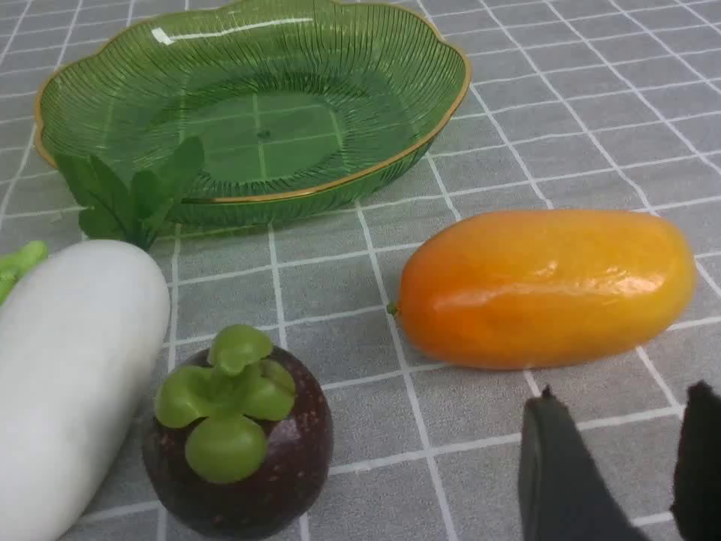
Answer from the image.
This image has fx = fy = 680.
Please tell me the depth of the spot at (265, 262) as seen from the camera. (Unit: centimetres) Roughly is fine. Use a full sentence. The estimated depth of the spot at (265, 262) from the camera is 34 cm.
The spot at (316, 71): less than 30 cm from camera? Nope
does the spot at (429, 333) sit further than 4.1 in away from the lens Yep
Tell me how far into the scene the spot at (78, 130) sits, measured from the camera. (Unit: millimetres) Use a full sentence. From the viewpoint of this photo, the spot at (78, 130) is 407 mm away.
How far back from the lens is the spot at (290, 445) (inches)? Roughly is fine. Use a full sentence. Measured from the camera, the spot at (290, 445) is 8 in away.
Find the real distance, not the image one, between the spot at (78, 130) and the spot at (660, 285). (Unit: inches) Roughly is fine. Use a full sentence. The spot at (78, 130) and the spot at (660, 285) sit about 13 in from each other.
